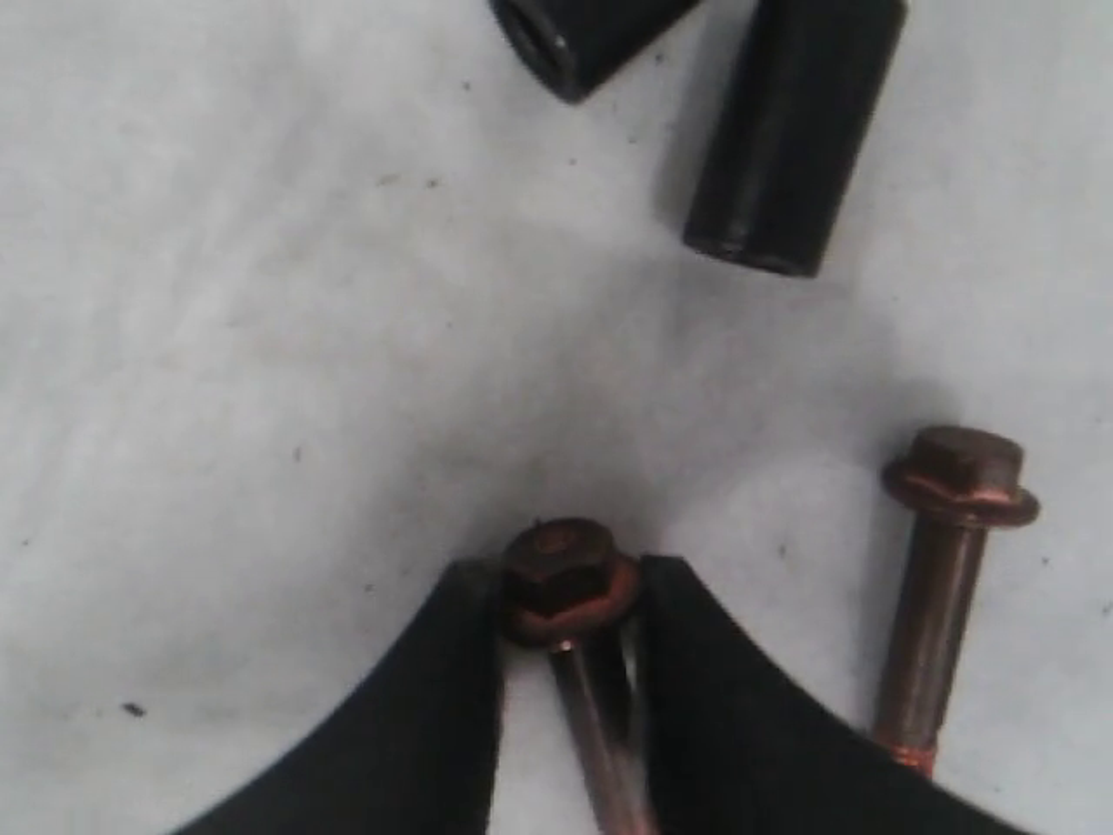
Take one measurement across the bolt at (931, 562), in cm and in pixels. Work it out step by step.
Real span ≈ 4.4 cm
Edge pixels: (880, 690), (985, 432)
Span in pixels = √((985 − 880)² + (690 − 432)²) = 279 px
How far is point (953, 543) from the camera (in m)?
0.126
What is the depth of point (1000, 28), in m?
0.122
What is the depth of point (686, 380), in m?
0.124
